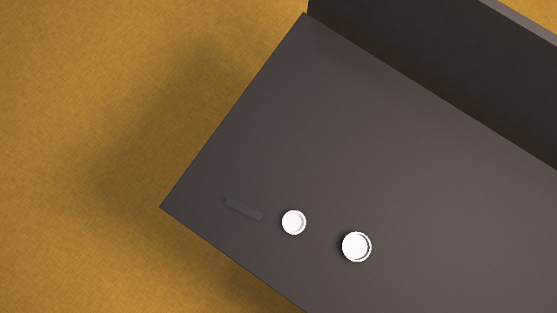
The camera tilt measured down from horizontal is 80 degrees.
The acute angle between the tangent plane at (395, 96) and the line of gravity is 90 degrees.
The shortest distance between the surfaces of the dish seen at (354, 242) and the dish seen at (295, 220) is 9.3cm.
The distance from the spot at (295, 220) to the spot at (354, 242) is 14.7cm.
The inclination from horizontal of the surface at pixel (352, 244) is 0 degrees.
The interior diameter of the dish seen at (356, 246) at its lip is 6.0cm.
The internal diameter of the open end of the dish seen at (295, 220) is 4.7cm.
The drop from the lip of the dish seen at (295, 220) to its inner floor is 0.8cm.
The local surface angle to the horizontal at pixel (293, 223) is 0 degrees.
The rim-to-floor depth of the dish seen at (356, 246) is 1.4cm.
